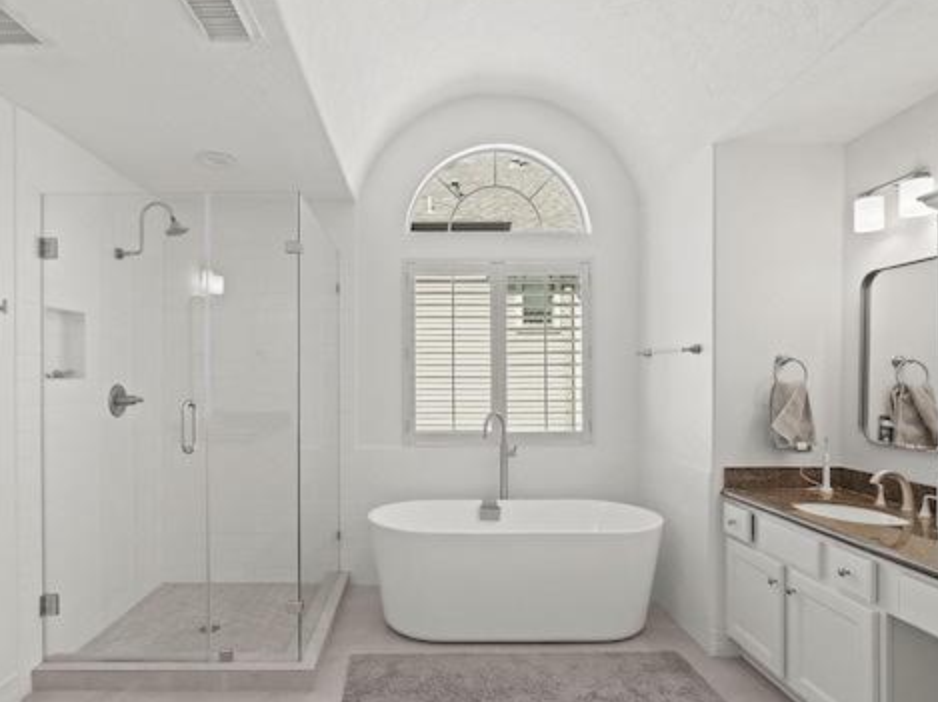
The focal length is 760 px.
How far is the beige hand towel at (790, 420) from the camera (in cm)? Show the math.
Opposite edges: (792, 380), (792, 450)
True span ≈ 32.5 cm
Apparent span = 450 − 380 = 70 px
Depth = focal length × true span ÷ apparent span = 760 × 32.5 ÷ 70 = 352.9 cm
